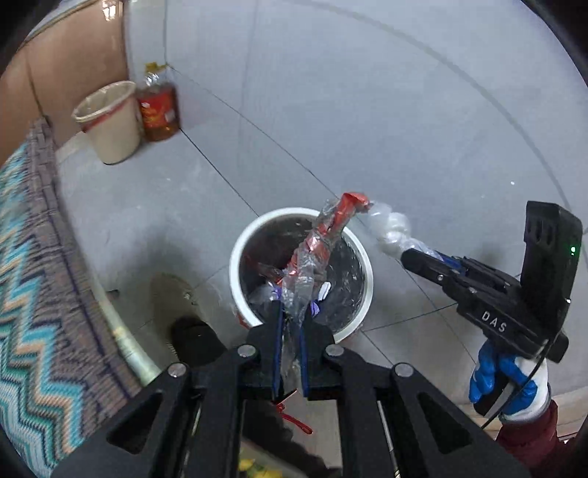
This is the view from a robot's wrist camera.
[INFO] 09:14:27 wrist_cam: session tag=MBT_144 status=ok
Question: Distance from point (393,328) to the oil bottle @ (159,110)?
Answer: Just about 1081 mm.

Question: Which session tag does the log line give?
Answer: MBT_144

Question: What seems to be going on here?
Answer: Crumpled plastic is being dropped into a round bin with the help of grippers.

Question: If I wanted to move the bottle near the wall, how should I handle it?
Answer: Grip it firmly around the body and keep it upright so nothing spills.

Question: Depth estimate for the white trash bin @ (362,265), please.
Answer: I'd say 410 mm.

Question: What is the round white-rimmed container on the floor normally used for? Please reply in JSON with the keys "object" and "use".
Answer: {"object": "round white-rimmed container", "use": "holding rubbish"}

